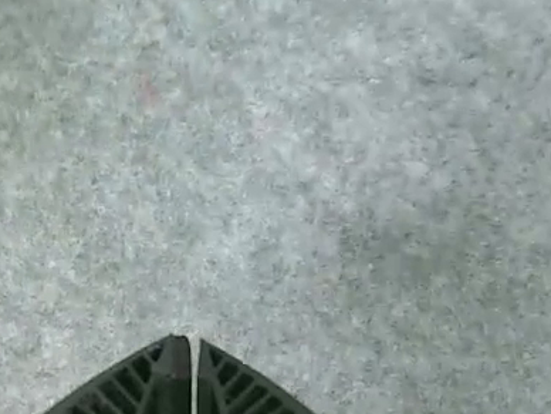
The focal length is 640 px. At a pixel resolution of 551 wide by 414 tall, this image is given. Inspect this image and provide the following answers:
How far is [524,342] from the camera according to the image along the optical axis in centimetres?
26.4

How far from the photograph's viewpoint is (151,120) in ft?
0.778

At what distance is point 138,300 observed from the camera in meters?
0.235

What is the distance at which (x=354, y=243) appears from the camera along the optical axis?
0.251 m

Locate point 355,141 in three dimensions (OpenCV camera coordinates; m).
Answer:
(0.031, -0.025, 0.251)

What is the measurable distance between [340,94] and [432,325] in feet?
0.319

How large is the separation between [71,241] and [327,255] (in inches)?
3.81

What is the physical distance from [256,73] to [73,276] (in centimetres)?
10.2

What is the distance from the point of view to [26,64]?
22.9cm

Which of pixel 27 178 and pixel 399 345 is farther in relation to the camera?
pixel 399 345

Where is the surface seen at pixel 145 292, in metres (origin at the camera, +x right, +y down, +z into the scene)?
(-0.049, 0.032, 0.235)

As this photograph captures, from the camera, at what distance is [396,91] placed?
0.836ft

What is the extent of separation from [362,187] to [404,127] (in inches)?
1.11

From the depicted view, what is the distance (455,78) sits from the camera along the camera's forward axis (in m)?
0.259

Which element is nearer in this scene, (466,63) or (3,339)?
(3,339)

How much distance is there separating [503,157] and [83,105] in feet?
0.537

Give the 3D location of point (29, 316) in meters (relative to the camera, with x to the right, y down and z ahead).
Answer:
(-0.090, 0.040, 0.227)

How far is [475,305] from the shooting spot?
26.0 centimetres

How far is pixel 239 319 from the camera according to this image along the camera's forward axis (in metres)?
0.242

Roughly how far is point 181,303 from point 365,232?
7.7cm
